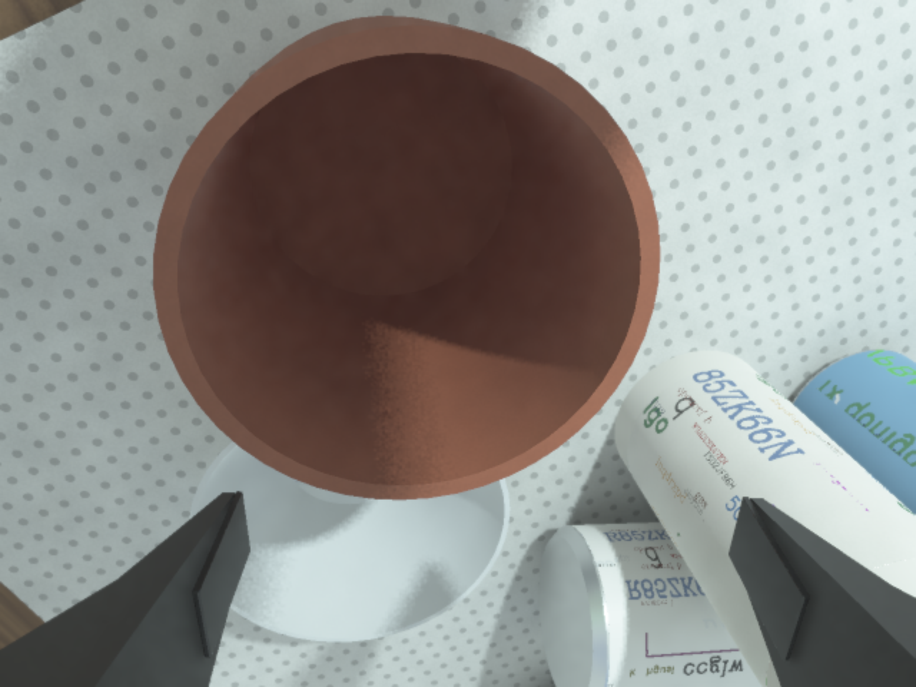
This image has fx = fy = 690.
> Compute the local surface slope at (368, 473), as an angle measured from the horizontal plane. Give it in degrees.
90 degrees
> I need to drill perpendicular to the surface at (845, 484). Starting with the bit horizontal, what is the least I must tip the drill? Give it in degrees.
0 degrees
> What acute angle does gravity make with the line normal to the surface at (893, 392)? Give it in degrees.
90 degrees
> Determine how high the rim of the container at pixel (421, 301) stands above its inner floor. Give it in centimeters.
10.3 centimeters
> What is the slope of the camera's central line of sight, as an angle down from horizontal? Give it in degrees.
61 degrees
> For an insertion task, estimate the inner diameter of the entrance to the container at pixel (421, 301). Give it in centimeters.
9.0 centimeters
